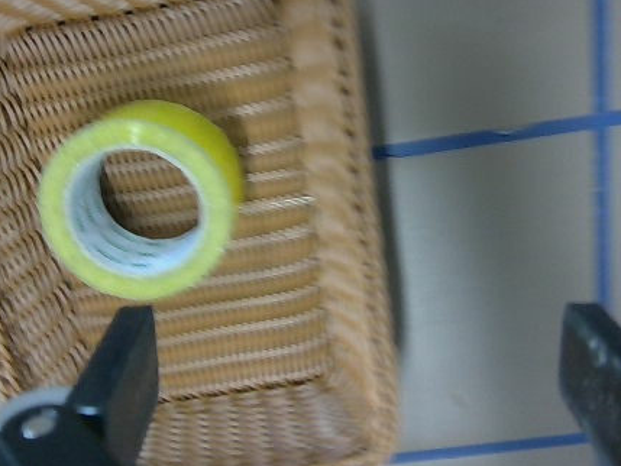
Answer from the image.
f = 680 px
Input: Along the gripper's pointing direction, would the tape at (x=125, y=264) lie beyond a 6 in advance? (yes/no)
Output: yes
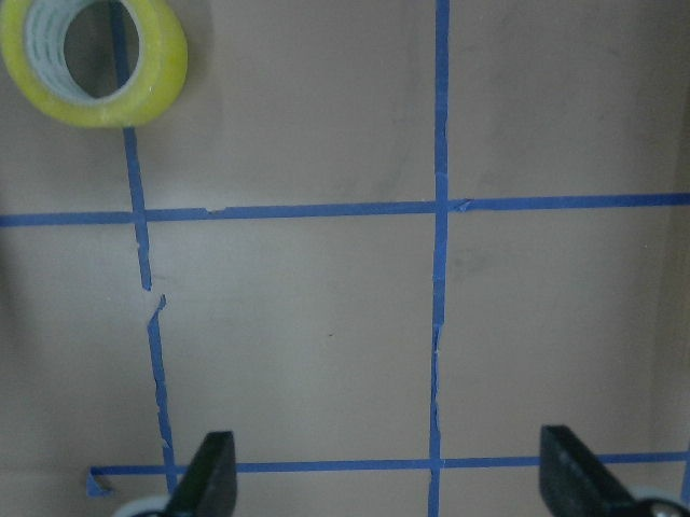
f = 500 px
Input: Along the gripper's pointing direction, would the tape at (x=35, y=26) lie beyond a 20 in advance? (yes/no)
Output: no
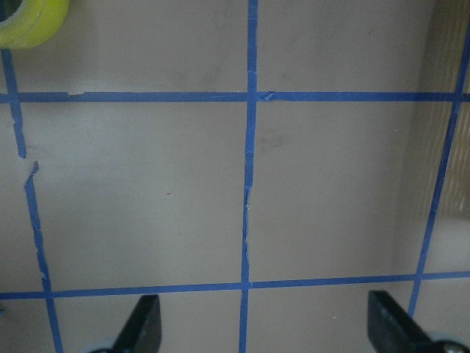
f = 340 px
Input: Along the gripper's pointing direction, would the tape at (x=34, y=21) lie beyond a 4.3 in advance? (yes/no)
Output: yes
